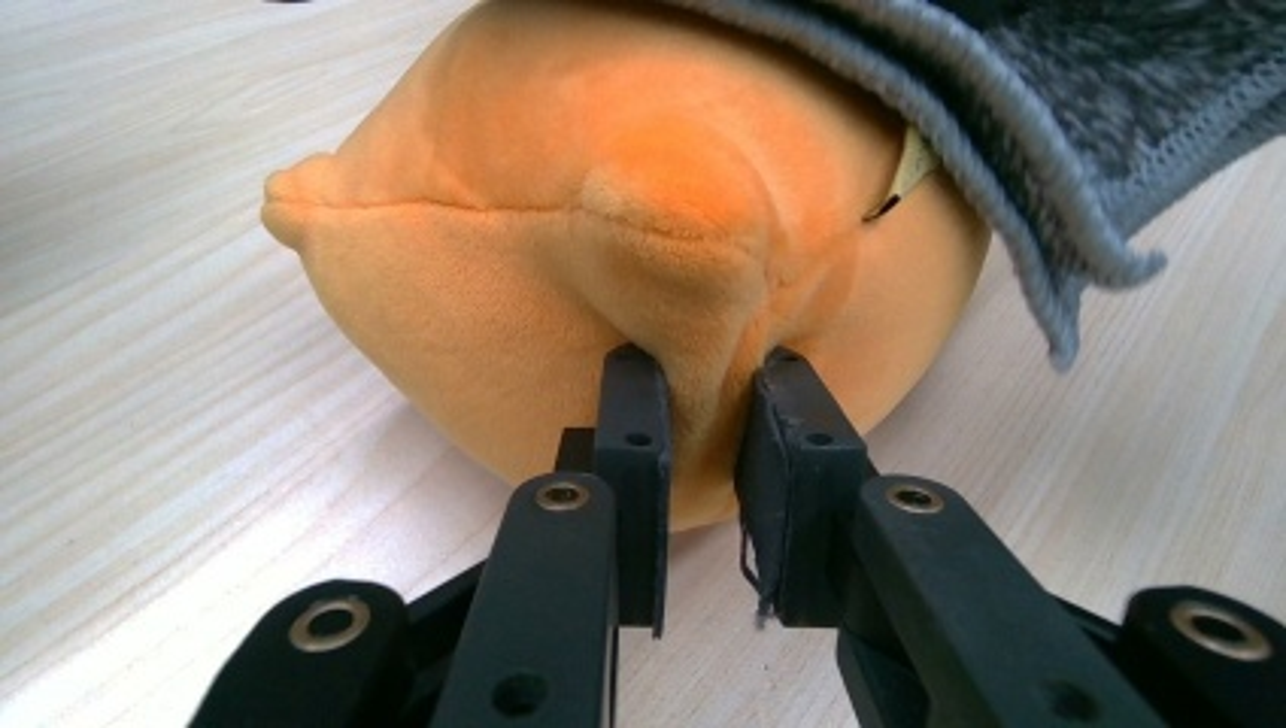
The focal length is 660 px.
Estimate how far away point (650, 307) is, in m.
0.086
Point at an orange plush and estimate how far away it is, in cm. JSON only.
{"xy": [608, 177], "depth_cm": 8.0}
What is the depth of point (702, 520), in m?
0.114
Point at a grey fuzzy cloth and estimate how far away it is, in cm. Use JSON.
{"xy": [1084, 101], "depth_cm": 10.9}
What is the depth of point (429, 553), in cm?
15.0
